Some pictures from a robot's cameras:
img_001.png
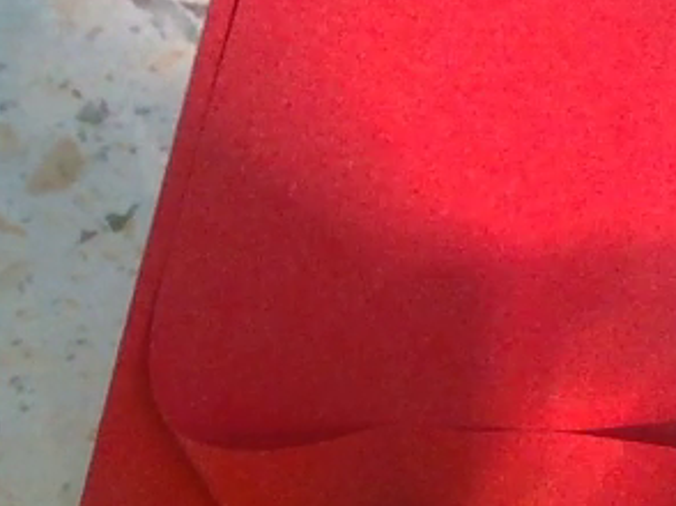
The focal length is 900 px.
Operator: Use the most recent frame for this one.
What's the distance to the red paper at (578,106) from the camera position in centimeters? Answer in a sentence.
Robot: The camera sees the red paper at (578,106) at a depth of 8.6 centimetres.
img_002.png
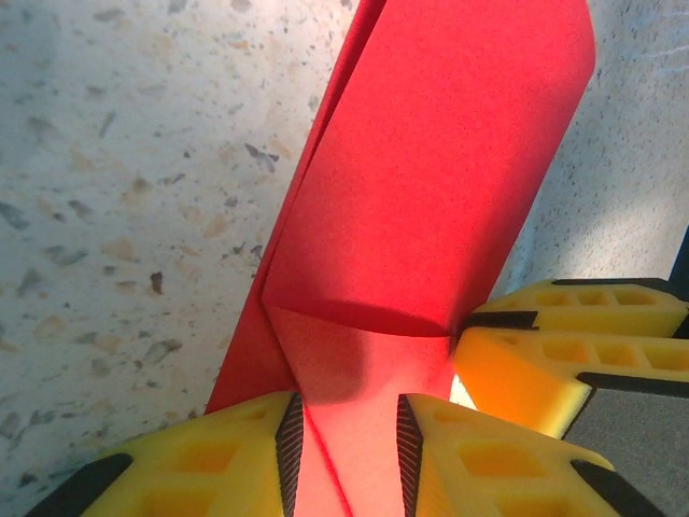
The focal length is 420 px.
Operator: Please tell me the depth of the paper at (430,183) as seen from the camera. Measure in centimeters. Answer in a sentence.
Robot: The z-distance from the camera to the paper at (430,183) is 10.4 centimetres.
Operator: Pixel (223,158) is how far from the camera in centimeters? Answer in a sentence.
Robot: From the look of it, pixel (223,158) is 6.5 centimetres from the camera.
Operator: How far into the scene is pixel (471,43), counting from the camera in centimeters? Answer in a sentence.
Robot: The depth of pixel (471,43) is 9.9 centimetres.
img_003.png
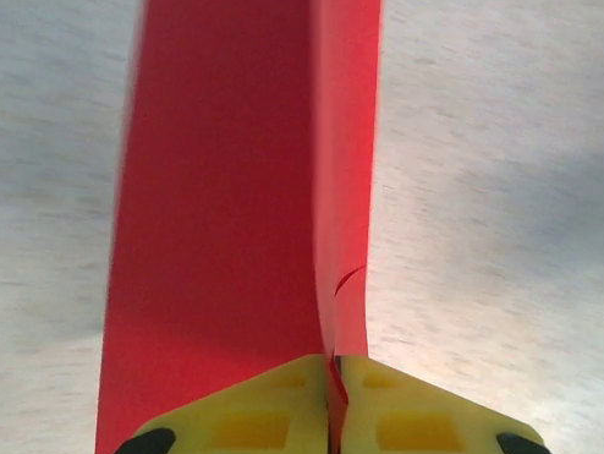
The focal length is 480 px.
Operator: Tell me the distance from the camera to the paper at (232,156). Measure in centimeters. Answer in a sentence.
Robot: The distance from the camera to the paper at (232,156) is 19.1 centimetres.
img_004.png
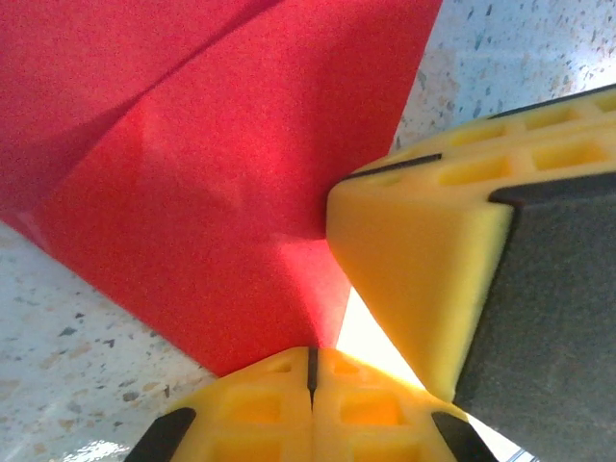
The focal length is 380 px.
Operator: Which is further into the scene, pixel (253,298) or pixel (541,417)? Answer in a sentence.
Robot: Looking at pixel (253,298) and pixel (541,417), the one further back is pixel (253,298).
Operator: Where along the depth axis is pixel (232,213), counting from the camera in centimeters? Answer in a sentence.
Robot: The depth at pixel (232,213) is 6.7 centimetres.
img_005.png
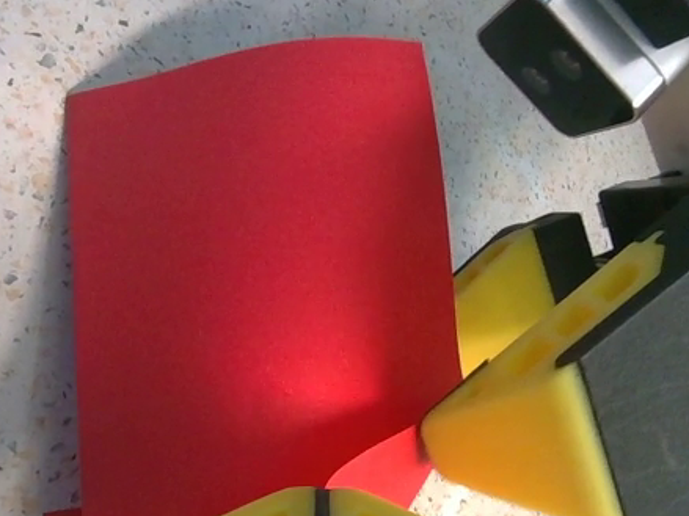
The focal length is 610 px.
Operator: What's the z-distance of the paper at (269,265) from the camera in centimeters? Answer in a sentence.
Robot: The distance between the lens and the paper at (269,265) is 13.8 centimetres.
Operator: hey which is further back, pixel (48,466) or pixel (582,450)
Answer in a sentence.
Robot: Comparing pixel (48,466) with pixel (582,450), the object at greater depth is pixel (48,466).
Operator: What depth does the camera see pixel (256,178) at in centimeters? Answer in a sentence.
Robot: The distance from the camera to pixel (256,178) comes out to 14.3 centimetres.
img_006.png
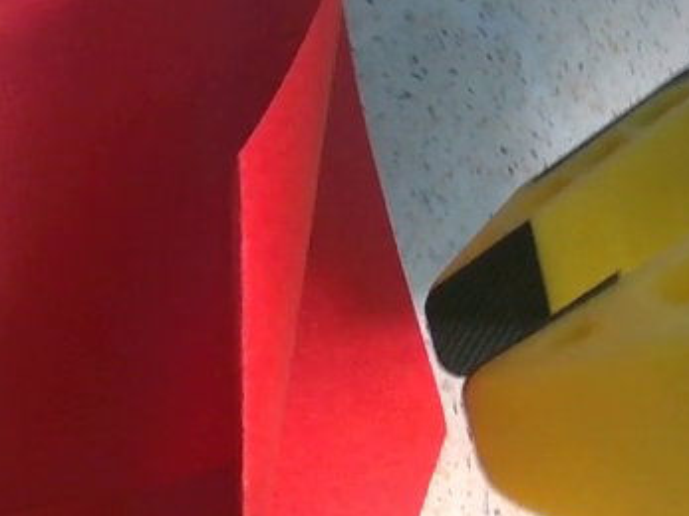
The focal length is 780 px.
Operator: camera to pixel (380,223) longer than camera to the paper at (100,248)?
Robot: Yes
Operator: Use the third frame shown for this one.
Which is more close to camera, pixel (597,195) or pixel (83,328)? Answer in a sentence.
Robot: Checking pixel (597,195) against pixel (83,328), the one with less depth is pixel (83,328).
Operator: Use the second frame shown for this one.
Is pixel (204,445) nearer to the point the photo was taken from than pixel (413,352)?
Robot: Yes
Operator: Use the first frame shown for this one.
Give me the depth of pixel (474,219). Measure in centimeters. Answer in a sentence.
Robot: The picture puts pixel (474,219) at a depth of 8.5 centimetres.
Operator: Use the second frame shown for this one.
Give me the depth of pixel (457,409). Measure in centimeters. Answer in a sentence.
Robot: The depth at pixel (457,409) is 7.9 centimetres.
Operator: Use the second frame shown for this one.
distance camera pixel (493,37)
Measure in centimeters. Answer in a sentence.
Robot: Along the camera's viewing axis, pixel (493,37) is 10.4 centimetres out.
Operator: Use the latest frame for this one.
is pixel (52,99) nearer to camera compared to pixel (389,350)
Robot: Yes
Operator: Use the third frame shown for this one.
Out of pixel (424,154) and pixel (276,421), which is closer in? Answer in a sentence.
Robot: Out of pixel (424,154) and pixel (276,421), closest to the camera is pixel (276,421).
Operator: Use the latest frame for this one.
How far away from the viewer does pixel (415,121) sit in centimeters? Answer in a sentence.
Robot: The camera is separated from pixel (415,121) by 18.4 centimetres.
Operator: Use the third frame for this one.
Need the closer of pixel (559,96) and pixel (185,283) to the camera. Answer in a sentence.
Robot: Of pixel (185,283) and pixel (559,96), the one nearer the lens is pixel (185,283).
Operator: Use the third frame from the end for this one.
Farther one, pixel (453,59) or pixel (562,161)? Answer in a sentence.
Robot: Between pixel (562,161) and pixel (453,59), the one that lies farther from the camera is pixel (453,59).
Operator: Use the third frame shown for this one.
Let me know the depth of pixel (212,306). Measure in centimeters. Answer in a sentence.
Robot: Pixel (212,306) sits 18.7 centimetres from the camera.
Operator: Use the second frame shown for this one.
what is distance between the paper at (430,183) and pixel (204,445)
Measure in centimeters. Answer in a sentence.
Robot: Going straight from the paper at (430,183) to pixel (204,445) covers 7.5 centimetres.
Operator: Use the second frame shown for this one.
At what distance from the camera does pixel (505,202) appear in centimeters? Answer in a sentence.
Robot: Along the camera's viewing axis, pixel (505,202) is 13.3 centimetres out.
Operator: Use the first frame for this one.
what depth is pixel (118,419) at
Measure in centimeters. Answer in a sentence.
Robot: The range from the camera to pixel (118,419) is 7.5 centimetres.
